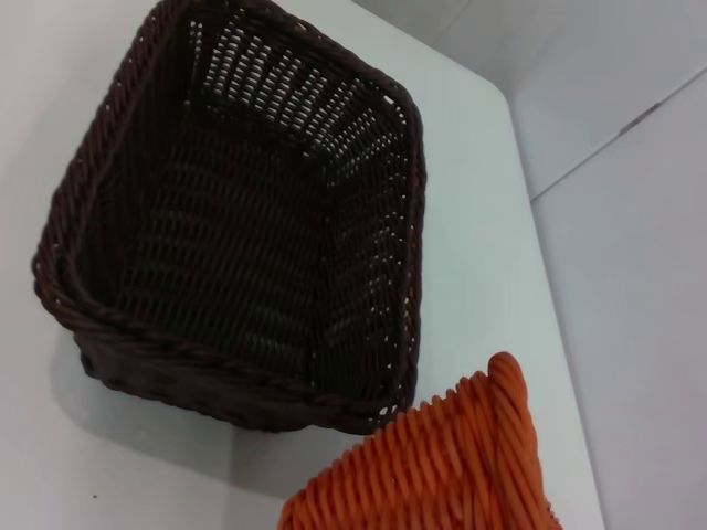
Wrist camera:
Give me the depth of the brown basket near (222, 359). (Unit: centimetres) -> approx. 31.0 cm
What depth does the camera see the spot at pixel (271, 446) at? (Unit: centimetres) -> approx. 41.2 cm
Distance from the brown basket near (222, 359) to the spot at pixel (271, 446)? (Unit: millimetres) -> approx. 123 mm
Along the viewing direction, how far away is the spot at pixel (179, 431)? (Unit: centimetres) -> approx. 38.4 cm
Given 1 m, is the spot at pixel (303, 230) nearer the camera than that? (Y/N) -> Y
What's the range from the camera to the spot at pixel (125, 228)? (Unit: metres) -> approx. 0.402 m
